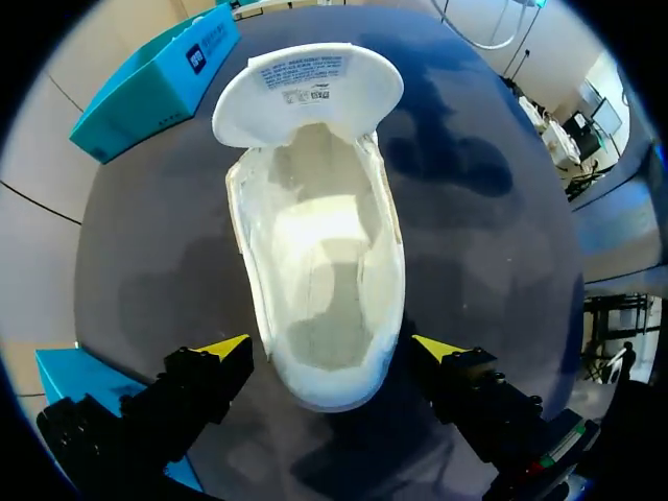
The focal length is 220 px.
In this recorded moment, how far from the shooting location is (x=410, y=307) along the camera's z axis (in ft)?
0.624

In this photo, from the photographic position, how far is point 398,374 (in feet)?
0.585

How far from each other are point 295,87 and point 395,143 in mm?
187

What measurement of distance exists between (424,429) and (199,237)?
1.049ft

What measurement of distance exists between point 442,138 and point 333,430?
1.170 feet

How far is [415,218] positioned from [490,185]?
0.124m

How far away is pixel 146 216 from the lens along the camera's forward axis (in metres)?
0.222

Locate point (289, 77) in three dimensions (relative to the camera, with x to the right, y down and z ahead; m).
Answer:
(-0.017, -0.072, 0.067)

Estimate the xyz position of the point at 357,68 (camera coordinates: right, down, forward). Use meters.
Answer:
(0.010, -0.075, 0.064)

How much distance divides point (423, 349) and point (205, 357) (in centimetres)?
9.1

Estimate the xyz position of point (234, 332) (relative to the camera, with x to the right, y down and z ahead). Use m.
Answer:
(-0.095, 0.075, 0.191)

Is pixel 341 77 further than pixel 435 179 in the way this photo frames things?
No

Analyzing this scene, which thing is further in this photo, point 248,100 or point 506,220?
point 506,220

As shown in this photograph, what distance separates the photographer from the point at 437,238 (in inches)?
7.95

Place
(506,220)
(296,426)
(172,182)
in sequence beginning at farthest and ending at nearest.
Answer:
(172,182) > (506,220) > (296,426)

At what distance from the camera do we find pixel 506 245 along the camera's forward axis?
0.648ft

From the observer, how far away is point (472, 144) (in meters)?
0.226

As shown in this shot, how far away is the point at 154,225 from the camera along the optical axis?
0.716 feet

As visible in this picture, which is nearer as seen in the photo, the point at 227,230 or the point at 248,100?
the point at 248,100

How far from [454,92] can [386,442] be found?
0.497m

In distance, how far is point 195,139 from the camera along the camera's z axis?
0.798ft

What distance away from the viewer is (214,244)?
0.686ft

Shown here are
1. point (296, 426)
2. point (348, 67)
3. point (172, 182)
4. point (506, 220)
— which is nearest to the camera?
point (348, 67)
